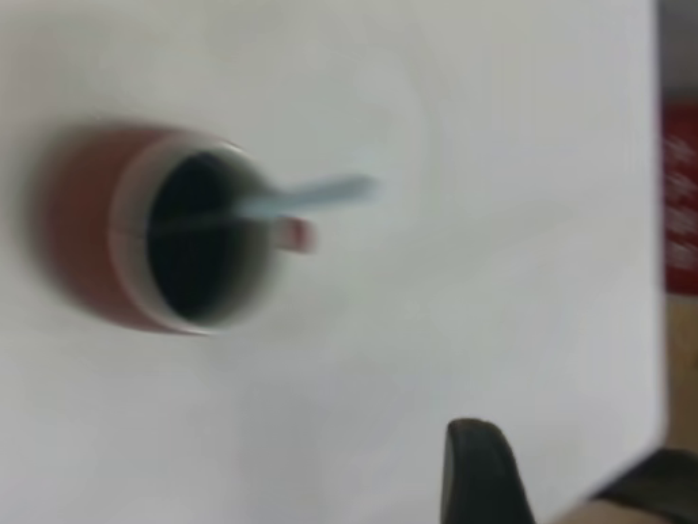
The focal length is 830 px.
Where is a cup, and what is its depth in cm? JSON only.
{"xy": [132, 183], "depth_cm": 32.9}
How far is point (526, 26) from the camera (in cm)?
61.4
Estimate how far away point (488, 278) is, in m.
0.62
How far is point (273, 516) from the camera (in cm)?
50.9
